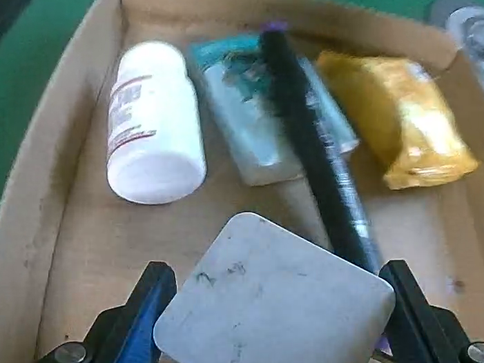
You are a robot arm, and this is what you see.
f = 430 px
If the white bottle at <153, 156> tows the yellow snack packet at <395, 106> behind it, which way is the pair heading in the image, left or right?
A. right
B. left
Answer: B
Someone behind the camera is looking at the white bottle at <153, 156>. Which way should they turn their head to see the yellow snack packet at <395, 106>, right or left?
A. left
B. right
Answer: B
